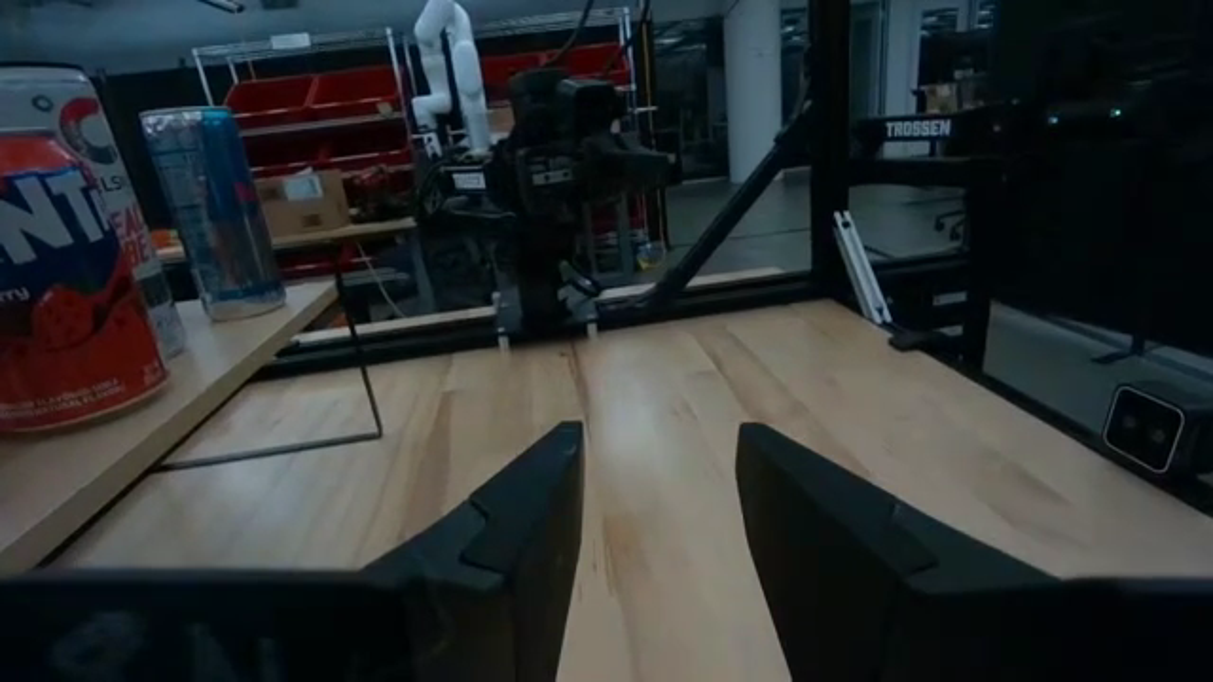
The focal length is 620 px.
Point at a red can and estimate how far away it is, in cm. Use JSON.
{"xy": [82, 366], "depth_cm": 25.3}
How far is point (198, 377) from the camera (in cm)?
31.4
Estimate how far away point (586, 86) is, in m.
0.57
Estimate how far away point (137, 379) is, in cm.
27.2
